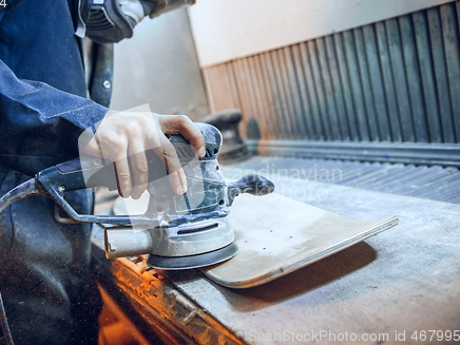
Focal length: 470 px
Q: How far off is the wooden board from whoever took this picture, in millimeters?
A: 808 millimetres
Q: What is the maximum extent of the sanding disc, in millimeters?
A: 148 millimetres
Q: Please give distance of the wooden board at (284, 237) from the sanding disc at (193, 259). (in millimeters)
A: 164 millimetres
